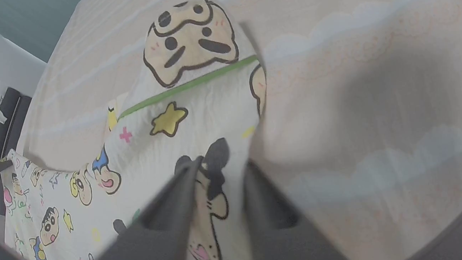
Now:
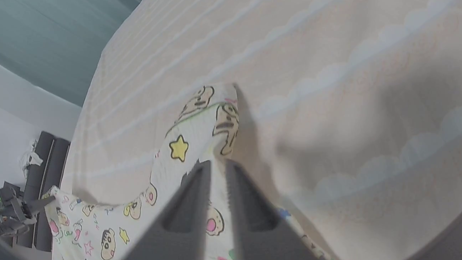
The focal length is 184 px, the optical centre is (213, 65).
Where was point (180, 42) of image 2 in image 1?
out of view
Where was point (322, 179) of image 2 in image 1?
[368, 157]
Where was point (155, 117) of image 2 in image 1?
[118, 63]
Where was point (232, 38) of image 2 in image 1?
out of view
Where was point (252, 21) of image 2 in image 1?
out of view
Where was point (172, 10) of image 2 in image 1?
out of view
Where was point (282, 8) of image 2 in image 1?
out of view
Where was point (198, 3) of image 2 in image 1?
out of view
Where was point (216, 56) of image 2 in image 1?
out of view
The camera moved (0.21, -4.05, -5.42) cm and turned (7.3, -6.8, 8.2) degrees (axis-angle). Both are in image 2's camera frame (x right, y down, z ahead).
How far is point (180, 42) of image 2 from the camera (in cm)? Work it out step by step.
In image 1: out of view, so can't triangulate
Estimated depth ≈ 34.1 cm
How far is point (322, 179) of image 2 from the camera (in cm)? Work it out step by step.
In image 1: (368, 157)
Lens distortion: too large to triangulate
Estimated depth ≈ 9.7 cm
